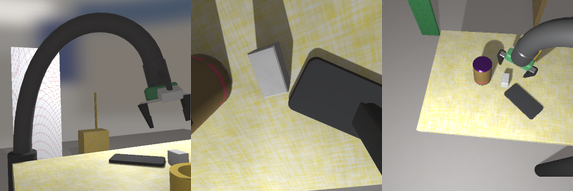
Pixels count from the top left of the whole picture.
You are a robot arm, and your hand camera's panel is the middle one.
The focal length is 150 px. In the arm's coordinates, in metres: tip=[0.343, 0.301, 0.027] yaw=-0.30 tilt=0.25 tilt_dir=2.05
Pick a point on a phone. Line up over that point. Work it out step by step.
Phone: pixel (340, 95)
Where the gripper would land: (289, 65)
Gap right in the image ≈ 0.062 m
Gap up in the image ≈ -0.031 m
Image right, in the arm's axes = (cos(yaw), sin(yaw)) = (cos(-0.30), sin(-0.30)) = (0.955, -0.296)
Image up, in the arm's axes = (-sin(yaw), cos(yaw)) = (0.296, 0.955)
Move = gap right × image right + gap up × image up = 0.062 × (0.955, -0.296) + (-0.031) × (0.296, 0.955) = (0.050, -0.048) m
Goal = tip + move = (0.343, 0.301) + (0.050, -0.048) = (0.393, 0.253) m
Distance to move = √(0.050² + (-0.048)²) = 0.069 m
Already lined up (within 0.02 m)? 0.069 ≥ 0.02, so no
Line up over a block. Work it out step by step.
Block: pixel (270, 69)
Where the gripper would land: (289, 65)
Gap right in the image ≈ -0.017 m
Gap up in the image ≈ 0.003 m
Image right, in the arm's axes = (cos(yaw), sin(yaw)) = (cos(-0.30), sin(-0.30)) = (0.955, -0.296)
Image up, in the arm's axes = (-sin(yaw), cos(yaw)) = (0.296, 0.955)
Move = gap right × image right + gap up × image up = -0.017 × (0.955, -0.296) + 0.003 × (0.296, 0.955) = (-0.015, 0.008) m
Goal = tip + move = (0.343, 0.301) + (-0.015, 0.008) = (0.328, 0.309) m
Distance to move = √((-0.015)² + 0.008²) = 0.017 m
Already lined up (within 0.02 m)? 0.017 < 0.02, so yes
